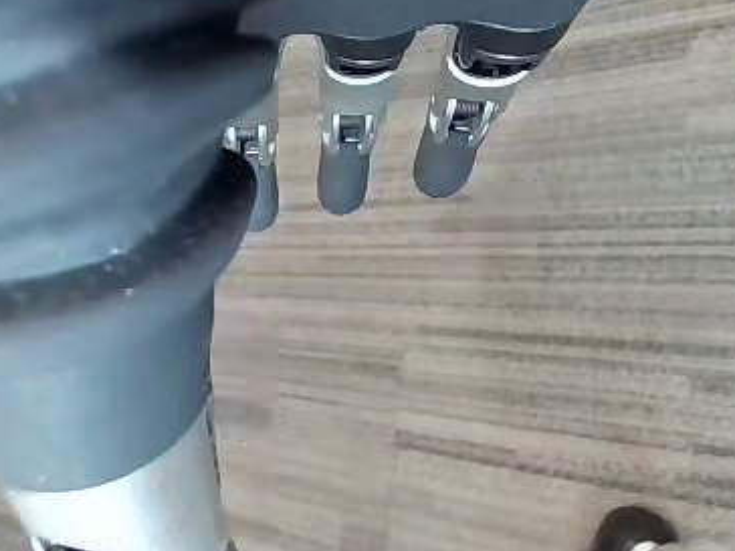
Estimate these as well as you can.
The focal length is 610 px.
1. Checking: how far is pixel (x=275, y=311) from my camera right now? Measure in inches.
about 26.2 in
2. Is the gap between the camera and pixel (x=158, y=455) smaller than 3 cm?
no
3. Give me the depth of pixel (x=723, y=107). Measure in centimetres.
about 54.1 cm
